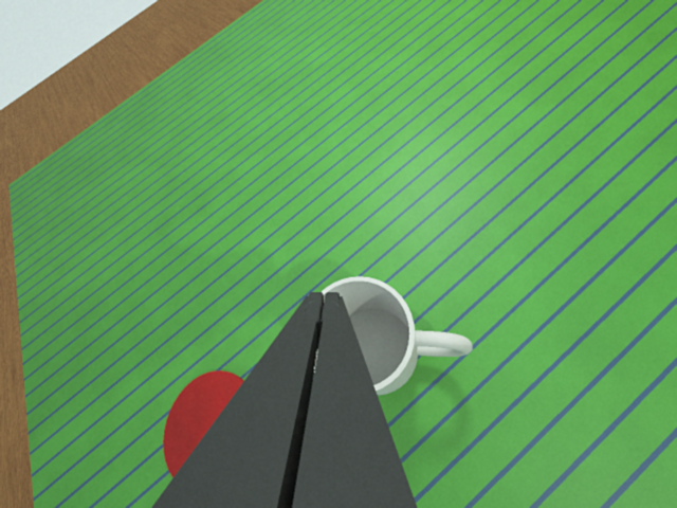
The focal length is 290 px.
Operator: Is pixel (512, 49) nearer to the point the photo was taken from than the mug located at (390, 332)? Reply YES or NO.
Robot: NO
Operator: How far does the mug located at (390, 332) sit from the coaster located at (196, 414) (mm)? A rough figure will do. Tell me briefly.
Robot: Looks like 195 millimetres.
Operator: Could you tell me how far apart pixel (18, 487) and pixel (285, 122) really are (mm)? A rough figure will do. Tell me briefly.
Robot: The distance is about 1824 millimetres.
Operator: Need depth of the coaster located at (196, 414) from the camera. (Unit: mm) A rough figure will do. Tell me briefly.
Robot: 271 millimetres from the camera.
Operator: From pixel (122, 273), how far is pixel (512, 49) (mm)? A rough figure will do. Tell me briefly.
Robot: Just about 575 millimetres.
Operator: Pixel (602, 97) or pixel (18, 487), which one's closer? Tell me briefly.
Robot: That's pixel (602, 97).
